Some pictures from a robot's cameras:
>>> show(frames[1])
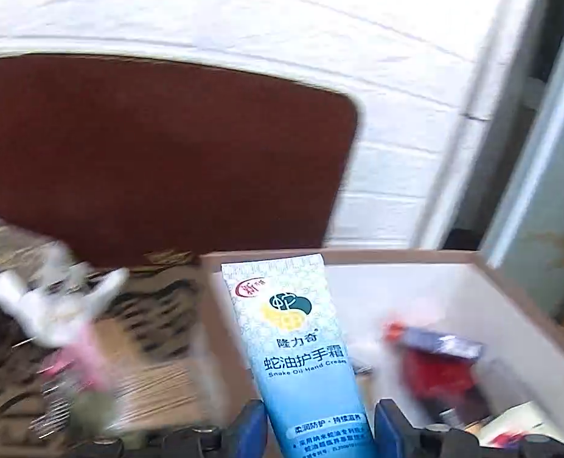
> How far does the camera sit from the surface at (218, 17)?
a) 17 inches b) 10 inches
a) 17 inches
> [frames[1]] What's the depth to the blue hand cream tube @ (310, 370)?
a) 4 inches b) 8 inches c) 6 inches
c) 6 inches
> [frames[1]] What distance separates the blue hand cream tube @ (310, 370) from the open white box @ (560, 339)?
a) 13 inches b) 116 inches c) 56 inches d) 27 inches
a) 13 inches
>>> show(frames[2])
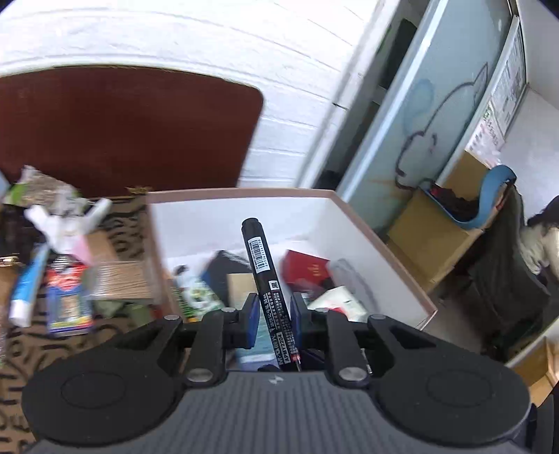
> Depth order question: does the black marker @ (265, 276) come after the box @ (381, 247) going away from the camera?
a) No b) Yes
a) No
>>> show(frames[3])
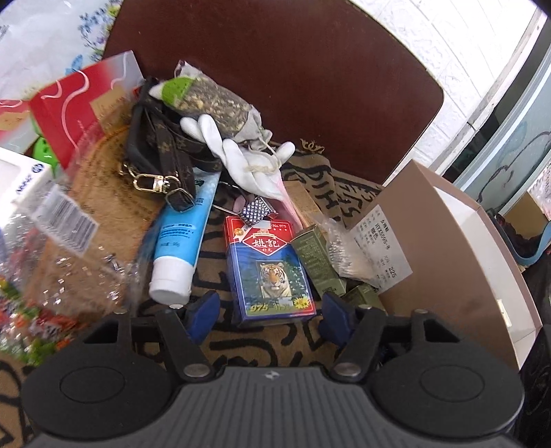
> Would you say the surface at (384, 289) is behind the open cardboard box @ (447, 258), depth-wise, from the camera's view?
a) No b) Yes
b) Yes
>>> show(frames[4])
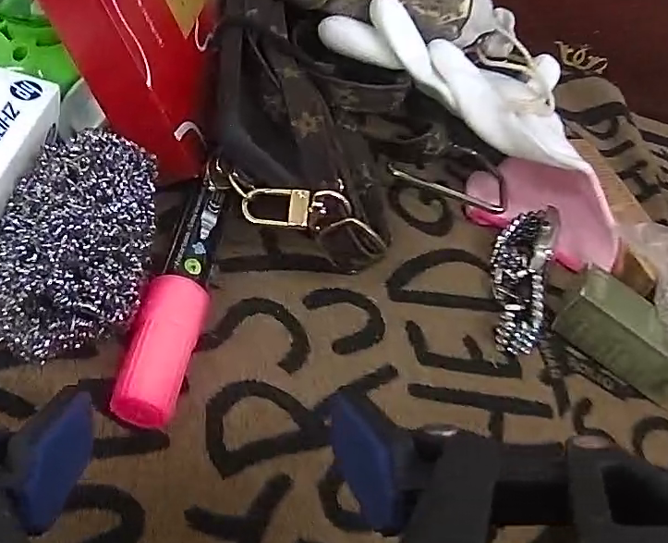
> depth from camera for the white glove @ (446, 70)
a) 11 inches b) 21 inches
a) 11 inches
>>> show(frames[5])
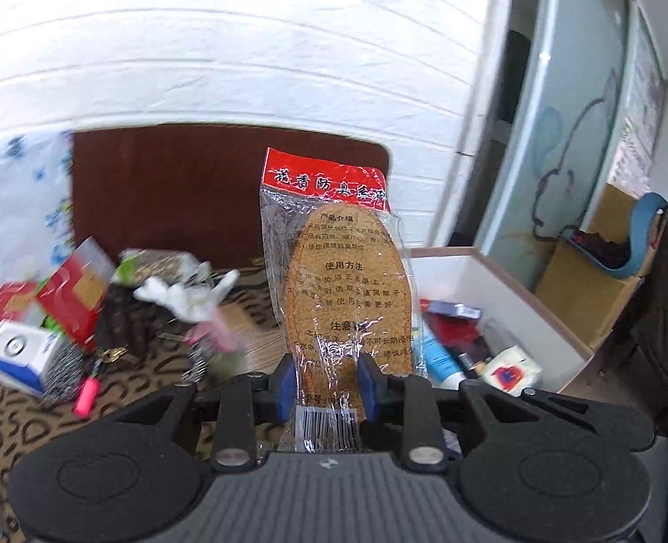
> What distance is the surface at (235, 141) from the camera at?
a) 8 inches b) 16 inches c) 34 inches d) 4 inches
b) 16 inches
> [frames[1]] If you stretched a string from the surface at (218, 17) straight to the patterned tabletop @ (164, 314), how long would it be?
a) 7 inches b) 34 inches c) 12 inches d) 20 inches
c) 12 inches
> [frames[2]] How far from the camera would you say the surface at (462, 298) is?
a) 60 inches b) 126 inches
a) 60 inches
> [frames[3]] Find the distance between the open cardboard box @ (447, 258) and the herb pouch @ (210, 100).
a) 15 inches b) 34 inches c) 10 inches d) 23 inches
c) 10 inches
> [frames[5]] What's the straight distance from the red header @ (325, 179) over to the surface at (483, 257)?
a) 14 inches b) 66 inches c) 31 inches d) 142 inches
a) 14 inches
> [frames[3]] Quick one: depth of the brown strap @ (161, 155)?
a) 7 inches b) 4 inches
a) 7 inches
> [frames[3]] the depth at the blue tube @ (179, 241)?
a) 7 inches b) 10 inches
a) 7 inches
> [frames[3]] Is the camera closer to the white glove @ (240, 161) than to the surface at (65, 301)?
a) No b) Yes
a) No
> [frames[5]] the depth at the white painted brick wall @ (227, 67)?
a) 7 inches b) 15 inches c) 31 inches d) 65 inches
b) 15 inches
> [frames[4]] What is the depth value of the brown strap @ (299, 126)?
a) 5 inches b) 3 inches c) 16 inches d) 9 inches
d) 9 inches
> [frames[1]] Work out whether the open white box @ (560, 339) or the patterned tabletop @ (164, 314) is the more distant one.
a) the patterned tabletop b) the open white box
a) the patterned tabletop
